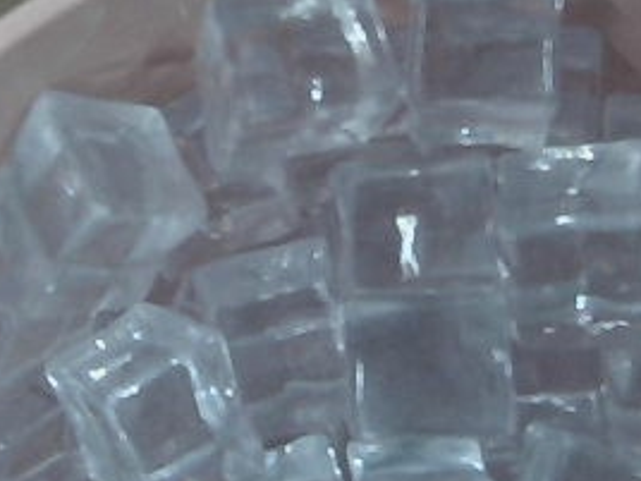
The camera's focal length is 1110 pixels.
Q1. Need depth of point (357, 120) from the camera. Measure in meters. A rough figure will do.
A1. Roughly 0.15 meters.

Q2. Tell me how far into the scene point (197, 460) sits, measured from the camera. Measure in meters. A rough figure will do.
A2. Around 0.17 meters.

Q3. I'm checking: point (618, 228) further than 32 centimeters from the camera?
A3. no

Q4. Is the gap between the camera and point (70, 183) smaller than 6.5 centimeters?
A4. no

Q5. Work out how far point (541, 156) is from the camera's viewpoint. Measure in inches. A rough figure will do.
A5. 6 inches or so.

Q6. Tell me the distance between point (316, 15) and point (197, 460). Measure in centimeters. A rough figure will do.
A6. Around 7 centimeters.

